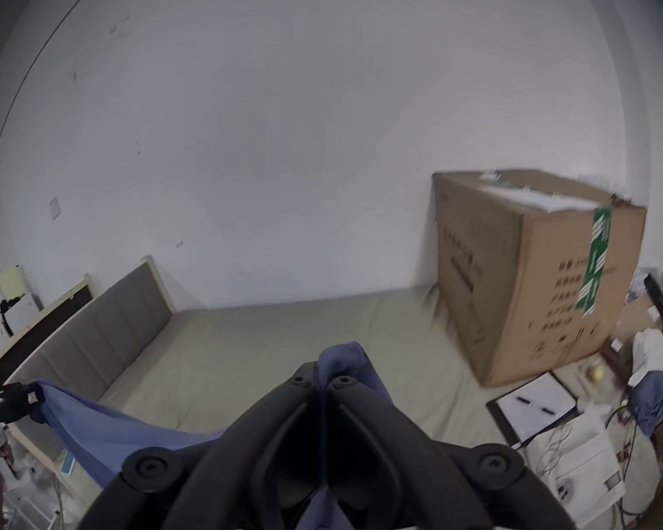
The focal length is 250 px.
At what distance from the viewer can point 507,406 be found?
1.555 ft

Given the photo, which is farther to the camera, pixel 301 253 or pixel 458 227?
pixel 301 253

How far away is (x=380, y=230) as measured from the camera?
1.022m

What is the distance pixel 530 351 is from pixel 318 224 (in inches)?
35.29

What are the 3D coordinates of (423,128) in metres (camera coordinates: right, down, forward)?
(0.361, -0.529, 0.819)

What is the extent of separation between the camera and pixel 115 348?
0.829 metres

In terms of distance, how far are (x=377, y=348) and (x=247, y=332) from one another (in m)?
0.578

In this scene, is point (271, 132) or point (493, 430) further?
point (271, 132)

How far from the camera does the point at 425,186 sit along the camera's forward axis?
0.920 metres

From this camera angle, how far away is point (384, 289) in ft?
3.744

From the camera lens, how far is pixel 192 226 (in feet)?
3.605

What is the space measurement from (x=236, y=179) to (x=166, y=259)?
0.676 metres

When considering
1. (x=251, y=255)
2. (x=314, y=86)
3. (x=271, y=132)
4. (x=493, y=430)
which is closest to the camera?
(x=493, y=430)

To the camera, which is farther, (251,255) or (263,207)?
(251,255)

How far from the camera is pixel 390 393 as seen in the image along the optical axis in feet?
2.078

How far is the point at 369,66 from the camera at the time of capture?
2.400 feet

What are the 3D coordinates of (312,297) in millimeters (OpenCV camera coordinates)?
(-92, 162, 1202)

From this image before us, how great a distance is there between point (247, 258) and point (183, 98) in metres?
0.845

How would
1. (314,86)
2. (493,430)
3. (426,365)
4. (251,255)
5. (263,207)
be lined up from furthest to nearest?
1. (251,255)
2. (263,207)
3. (314,86)
4. (426,365)
5. (493,430)

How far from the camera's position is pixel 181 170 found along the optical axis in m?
0.976

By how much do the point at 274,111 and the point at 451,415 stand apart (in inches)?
46.95

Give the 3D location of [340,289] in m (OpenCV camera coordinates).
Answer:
(0.043, 0.117, 1.165)

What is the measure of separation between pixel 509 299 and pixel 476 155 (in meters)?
0.680
